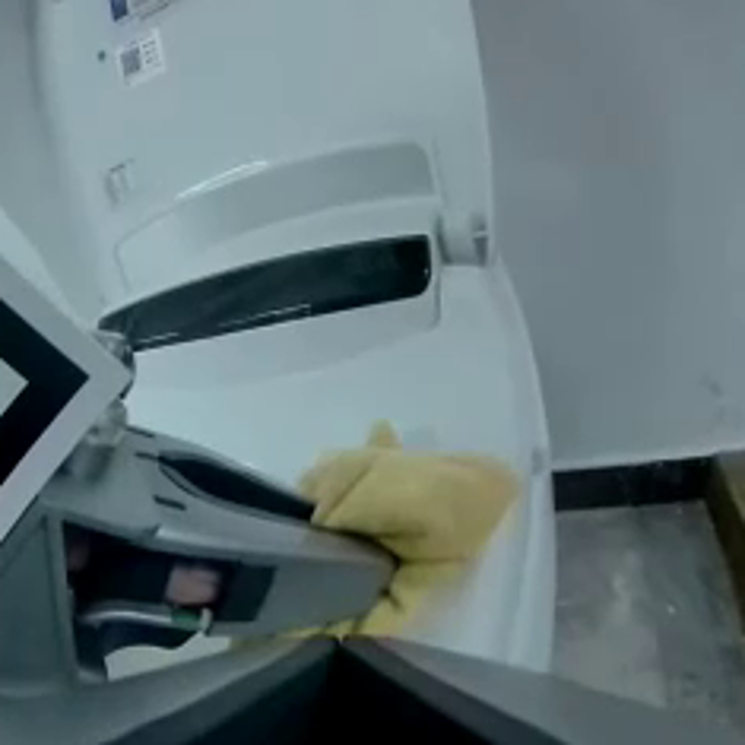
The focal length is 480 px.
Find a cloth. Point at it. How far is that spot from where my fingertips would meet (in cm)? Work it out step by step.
Where the fingertips would meet: pixel (305, 634), depth ≈ 10.7 cm
Cloth: pixel (420, 499), depth ≈ 16.6 cm
Forward = object depth - fingertip depth = 16.6 - 10.7 = 5.9 cm
Right of the fingertips ≈ 3.7 cm
Down from the fingertips ≈ -2.1 cm
Distance = √(forward² + right² + down²) = √(5.9² + 3.7² + (-2.1)²) = 7.3 cm
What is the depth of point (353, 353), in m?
0.293
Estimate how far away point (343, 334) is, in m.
0.293
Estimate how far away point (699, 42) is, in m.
0.308
